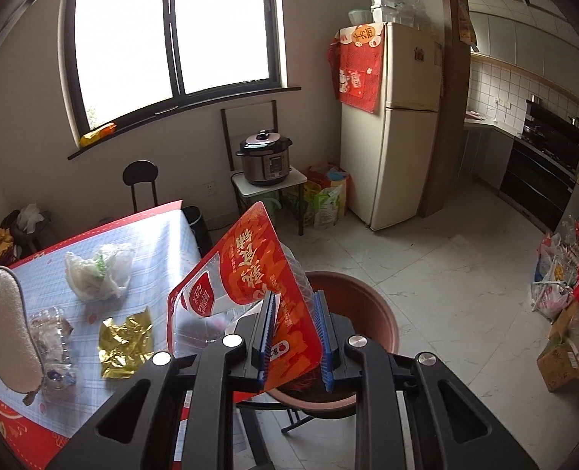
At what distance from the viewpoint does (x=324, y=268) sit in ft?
4.516

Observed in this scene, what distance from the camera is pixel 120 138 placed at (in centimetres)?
104.4

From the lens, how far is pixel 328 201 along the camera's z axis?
153.1cm

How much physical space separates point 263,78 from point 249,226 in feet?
5.430

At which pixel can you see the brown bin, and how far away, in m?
[369, 310], 0.408 m

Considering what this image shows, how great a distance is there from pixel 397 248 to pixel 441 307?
51.6 centimetres

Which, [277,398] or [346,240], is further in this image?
[346,240]

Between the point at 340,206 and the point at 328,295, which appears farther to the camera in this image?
the point at 340,206

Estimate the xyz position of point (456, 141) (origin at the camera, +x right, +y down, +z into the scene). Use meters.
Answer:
(1.262, -0.710, 1.331)

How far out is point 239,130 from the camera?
4.550 ft

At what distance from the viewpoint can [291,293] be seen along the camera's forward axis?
113mm

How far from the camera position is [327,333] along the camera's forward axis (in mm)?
87

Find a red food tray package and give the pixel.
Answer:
[255, 285]

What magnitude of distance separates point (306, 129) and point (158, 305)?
1.547 meters

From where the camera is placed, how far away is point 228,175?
155.2cm

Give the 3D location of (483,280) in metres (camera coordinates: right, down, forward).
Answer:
(1.311, 0.304, 1.156)

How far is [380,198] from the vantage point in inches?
54.81

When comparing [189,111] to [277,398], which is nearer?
[277,398]

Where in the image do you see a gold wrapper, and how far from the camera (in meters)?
(123,336), 0.295 meters

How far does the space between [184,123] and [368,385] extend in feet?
4.947
